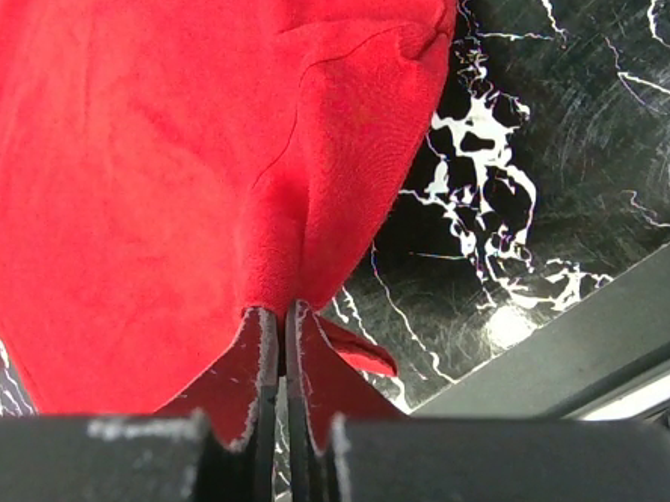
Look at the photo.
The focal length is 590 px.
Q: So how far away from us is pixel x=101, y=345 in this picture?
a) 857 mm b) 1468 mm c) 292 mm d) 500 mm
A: d
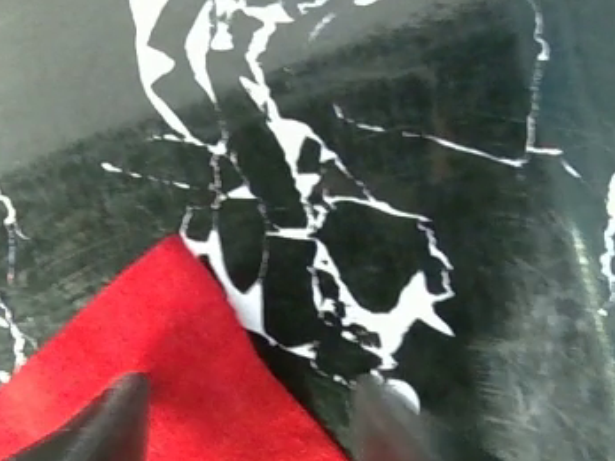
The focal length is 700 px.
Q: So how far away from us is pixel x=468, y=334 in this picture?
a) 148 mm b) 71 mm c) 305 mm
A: a
